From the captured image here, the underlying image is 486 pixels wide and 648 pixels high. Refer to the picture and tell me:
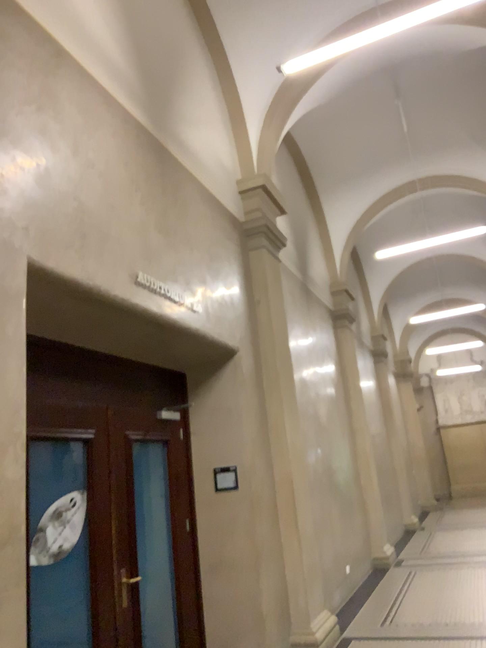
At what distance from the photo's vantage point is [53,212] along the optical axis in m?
2.91

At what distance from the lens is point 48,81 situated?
3.10m

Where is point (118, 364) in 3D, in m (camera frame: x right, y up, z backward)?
(-0.95, -0.32, -4.15)

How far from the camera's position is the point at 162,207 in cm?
418

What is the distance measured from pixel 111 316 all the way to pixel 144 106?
183cm

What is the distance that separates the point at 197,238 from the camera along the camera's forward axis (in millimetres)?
4801

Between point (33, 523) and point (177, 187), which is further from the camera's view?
point (177, 187)

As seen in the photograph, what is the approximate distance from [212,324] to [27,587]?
2.44 meters

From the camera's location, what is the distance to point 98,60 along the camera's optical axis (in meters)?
3.68

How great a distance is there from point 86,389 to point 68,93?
189 centimetres

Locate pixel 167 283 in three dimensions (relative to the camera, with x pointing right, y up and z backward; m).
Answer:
(-0.56, 0.28, -4.01)

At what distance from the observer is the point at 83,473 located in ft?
11.6

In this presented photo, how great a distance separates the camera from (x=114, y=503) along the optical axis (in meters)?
3.74

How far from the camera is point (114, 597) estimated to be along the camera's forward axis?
3.58 meters

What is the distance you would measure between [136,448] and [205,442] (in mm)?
888

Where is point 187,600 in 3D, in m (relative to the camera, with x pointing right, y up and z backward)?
(-0.44, -2.18, -4.28)

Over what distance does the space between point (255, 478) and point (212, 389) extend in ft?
2.85

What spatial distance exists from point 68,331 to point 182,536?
6.59 feet

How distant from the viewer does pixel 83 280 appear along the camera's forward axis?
121 inches

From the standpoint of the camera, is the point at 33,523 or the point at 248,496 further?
the point at 248,496
